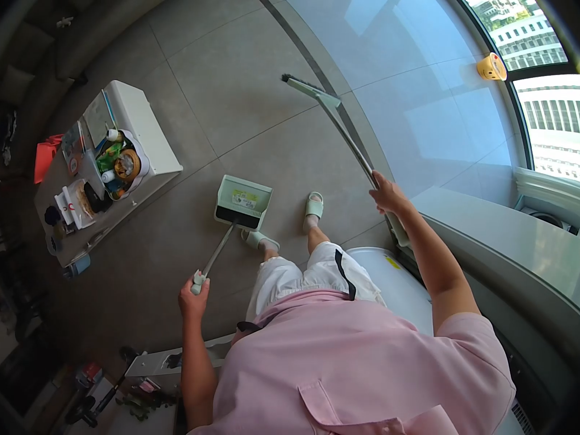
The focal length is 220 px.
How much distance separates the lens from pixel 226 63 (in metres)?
1.000

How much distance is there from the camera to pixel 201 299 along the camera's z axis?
0.488m

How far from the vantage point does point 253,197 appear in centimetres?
117.4

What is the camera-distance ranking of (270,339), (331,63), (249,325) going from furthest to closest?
(331,63) > (249,325) > (270,339)

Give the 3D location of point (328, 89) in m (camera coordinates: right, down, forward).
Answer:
(0.217, -0.699, 1.059)

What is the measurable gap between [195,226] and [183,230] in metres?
0.096

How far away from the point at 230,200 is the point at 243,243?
26.7 cm

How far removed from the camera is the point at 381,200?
1.560 ft

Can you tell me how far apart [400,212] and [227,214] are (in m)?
0.852

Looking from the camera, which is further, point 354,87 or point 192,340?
point 354,87

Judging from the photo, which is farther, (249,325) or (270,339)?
(249,325)

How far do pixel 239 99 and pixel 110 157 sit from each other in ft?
2.391

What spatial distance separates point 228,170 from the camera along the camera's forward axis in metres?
1.188

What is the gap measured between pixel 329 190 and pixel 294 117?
0.459 m

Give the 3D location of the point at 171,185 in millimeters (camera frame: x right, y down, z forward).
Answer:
(-667, -180, 1122)

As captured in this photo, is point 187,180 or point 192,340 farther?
point 187,180

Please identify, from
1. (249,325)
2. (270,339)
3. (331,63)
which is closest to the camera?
(270,339)

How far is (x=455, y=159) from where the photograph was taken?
1173 millimetres

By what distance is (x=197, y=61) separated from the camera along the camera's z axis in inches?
38.86

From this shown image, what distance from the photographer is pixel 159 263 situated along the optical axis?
1.298 metres

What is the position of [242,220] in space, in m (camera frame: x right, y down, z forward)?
(-0.238, 0.016, 1.102)

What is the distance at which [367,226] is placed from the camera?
1286mm

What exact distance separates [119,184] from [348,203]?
47.37 inches
